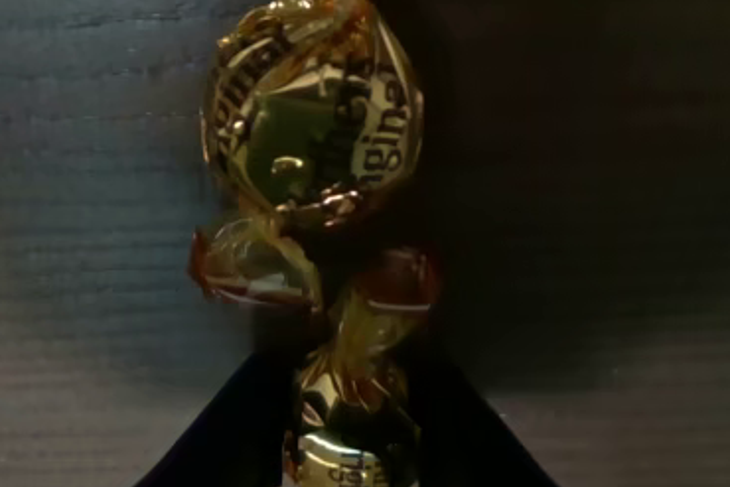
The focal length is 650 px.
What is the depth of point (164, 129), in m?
0.08
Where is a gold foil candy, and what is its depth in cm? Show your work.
Position in the image: (354, 440)
Edges: (302, 371), (404, 383)
Apparent size = √((404 − 302)² + (383 − 371)²) = 103 px
True size ≈ 1.4 cm
Depth = focal length × true size ÷ apparent size = 650 × 1.4 ÷ 103 = 8.8 cm
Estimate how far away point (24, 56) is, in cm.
7.2
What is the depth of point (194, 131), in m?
0.08
